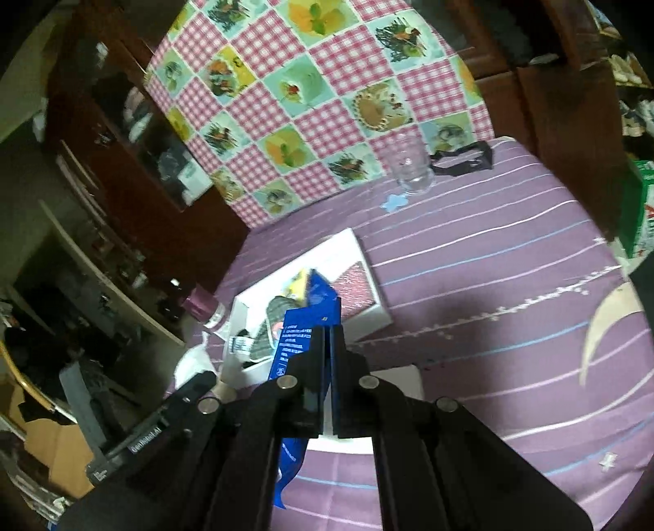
> Who's closer to the camera, the spot at pixel (211,250) or the spot at pixel (348,418)?
the spot at pixel (348,418)
> Quick check: how far is the spot at pixel (167,321) from the spot at pixel (267,195) (millimeters)?
2235 millimeters
> Estimate the true distance between the spot at pixel (167,240) and the spot at pixel (348,418). (in millimeters)
1241 millimeters
> Q: distance between the spot at pixel (211,250) and the spot at pixel (475,243) (millimeters)?
992 millimeters
> Give the depth of the spot at pixel (167,240) relative to the camera. (in millimeters)
1033 millimeters
> Work out how far the spot at pixel (167,321) is from the camera's viewpoint. (in millimeters)
2215 millimeters
> Distance of the spot at pixel (267,195) from the lens (millimeters)?
708 millimeters
